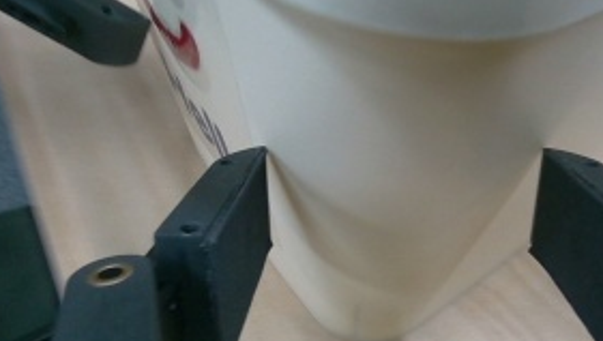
more distant of point (x=417, y=292) / point (x=13, y=119): Point (x=13, y=119).
more distant of point (x=144, y=217) / the tub at (x=413, y=108): Point (x=144, y=217).
more distant of point (x=567, y=329) / point (x=33, y=56): Point (x=33, y=56).
more distant of point (x=552, y=254) / point (x=483, y=333): Point (x=483, y=333).
point (x=552, y=254) to the tub at (x=413, y=108) straight line: 45 mm.
